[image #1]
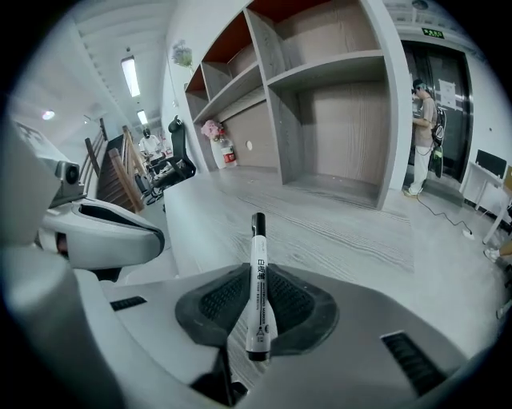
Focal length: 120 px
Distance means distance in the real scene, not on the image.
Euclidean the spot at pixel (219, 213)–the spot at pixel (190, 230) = 76 millimetres
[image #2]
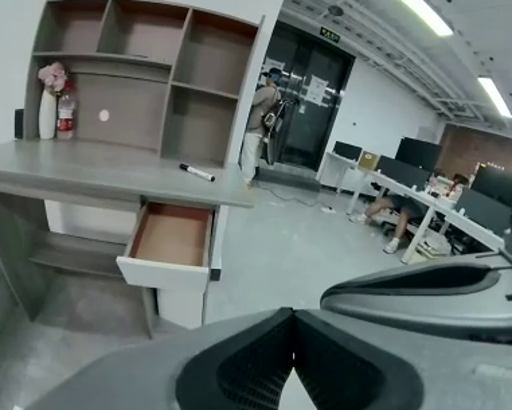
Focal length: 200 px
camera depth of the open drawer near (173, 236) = 562 millimetres
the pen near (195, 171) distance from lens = 653 millimetres
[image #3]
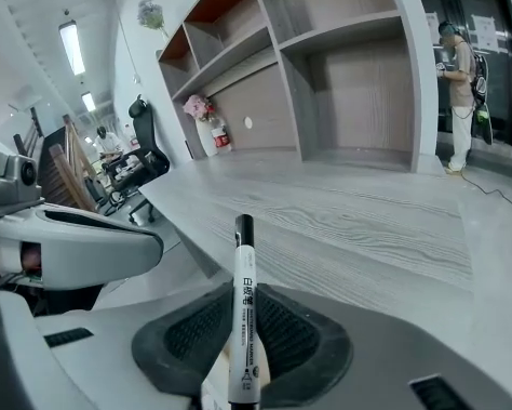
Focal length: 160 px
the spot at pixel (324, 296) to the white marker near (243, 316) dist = 73 millimetres
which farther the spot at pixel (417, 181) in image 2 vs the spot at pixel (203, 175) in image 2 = the spot at pixel (417, 181) in image 2
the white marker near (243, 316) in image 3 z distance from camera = 98 millimetres
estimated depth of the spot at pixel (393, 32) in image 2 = 1931 millimetres
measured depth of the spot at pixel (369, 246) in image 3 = 152 millimetres
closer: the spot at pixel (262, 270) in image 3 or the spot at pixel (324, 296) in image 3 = the spot at pixel (324, 296) in image 3
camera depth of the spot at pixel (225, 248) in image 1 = 186 millimetres
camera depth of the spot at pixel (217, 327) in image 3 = 81 millimetres
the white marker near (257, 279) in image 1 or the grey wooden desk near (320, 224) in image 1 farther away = the grey wooden desk
